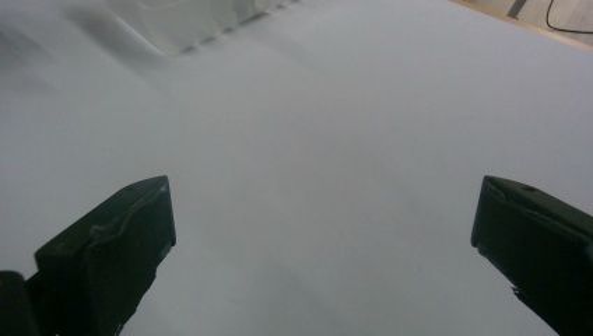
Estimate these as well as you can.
> What is the depth value of the box near (195, 21)?
28.2cm
> What is the depth value of the point at (53, 167)?
22.1cm
> What is the depth value of the point at (532, 153)?
23.5cm
> What is the depth value of the point at (218, 65)?
29.2cm
> What is the depth value of the point at (108, 167)?
22.2cm
